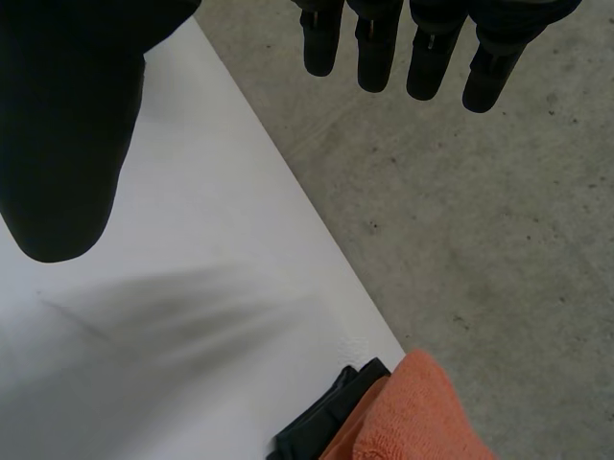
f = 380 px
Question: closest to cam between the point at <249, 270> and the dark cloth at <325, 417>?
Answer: dark cloth at <325, 417>

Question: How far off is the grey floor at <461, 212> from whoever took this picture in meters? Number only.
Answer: 0.605

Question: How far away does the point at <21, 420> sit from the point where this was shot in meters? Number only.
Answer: 0.176

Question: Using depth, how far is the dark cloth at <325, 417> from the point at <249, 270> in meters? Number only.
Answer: 0.163

